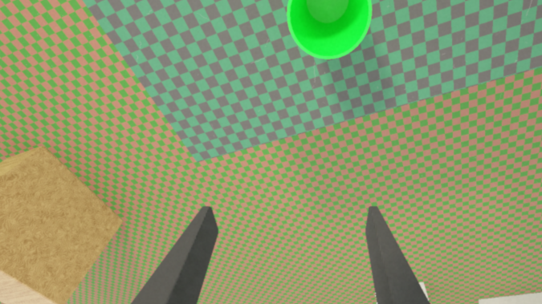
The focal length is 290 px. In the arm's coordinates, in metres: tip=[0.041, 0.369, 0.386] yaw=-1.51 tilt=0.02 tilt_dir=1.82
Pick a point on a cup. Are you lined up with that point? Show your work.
Cup: at (329, 15)
Going straight down, the gripper lands at: (312, 21)
Error right in the image: about 0.023 m
Error up in the image: about 0.004 m
Image right, in the arm's axes = (cos(yaw), sin(yaw)) = (cos(-1.51), sin(-1.51)) = (0.061, -0.998)
Image up, in the arm's axes = (-sin(yaw), cos(yaw)) = (0.998, 0.061)
Move = error right * image right + error up * image up = 0.023 * (0.061, -0.998) + 0.004 * (0.998, 0.061) = (0.005, -0.023) m
Target = tip + move = (0.041, 0.369) + (0.005, -0.023) = (0.046, 0.346) m
Distance to move = sqrt(0.005^2 + (-0.023)^2) = 0.024 m
Lined up (within 0.02 m)? 0.024 >= 0.02, so no
